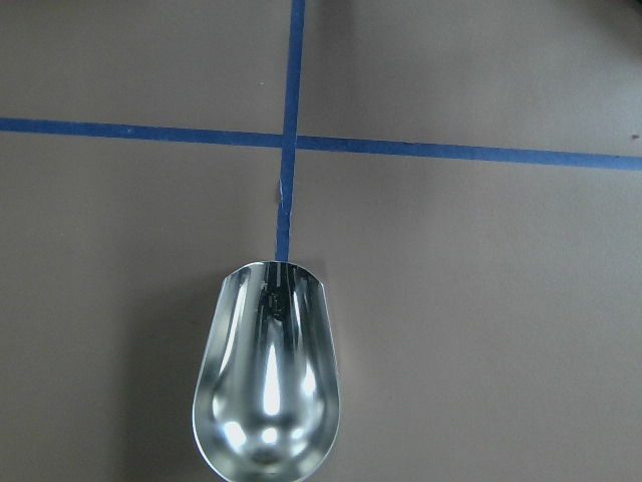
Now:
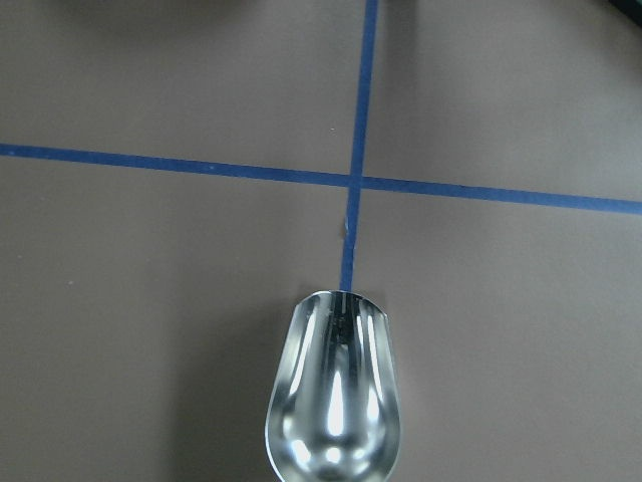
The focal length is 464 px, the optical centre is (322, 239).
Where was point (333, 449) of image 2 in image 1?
[269, 429]
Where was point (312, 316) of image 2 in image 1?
[242, 290]
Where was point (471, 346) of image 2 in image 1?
[418, 315]
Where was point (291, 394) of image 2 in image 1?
[221, 372]
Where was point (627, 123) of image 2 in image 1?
[580, 69]
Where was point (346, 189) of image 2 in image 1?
[279, 150]
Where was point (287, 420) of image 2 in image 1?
[217, 400]
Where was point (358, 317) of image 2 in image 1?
[293, 289]
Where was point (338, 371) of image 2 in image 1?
[272, 346]
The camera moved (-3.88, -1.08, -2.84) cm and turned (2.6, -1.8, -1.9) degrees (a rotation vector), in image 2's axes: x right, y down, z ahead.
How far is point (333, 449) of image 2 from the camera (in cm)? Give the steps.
Same point in image 1: (269, 429)
Lens distortion: small
Corrected for the turn = (269, 429) rotated by (-2.6, 1.8, 1.9) degrees = (276, 452)
Shift in x = 276 - 333 = -57 px
Pixels from centre = 276 - 322 = -46 px
Depth = (focal length · move right - pixels from centre · move ahead) / shift = (464 · (-3.88) - (-46) · (-2.84)) / (-57) = (-1800.32 - 130.64) / (-57) = -1930.96 / (-57) = 33.9 cm
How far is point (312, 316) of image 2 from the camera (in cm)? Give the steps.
Same point in image 1: (242, 290)
Lens distortion: small
Corrected for the turn = (242, 290) rotated by (-2.6, 1.8, 1.9) degrees = (255, 309)
Shift in x = 255 - 312 = -57 px
Pixels from centre = 255 - 322 = -67 px
Depth = (focal length · move right - pixels from centre · move ahead) / shift = (464 · (-3.88) - (-67) · (-2.84)) / (-57) = (-1800.32 - 190.28) / (-57) = -1990.6 / (-57) = 34.9 cm
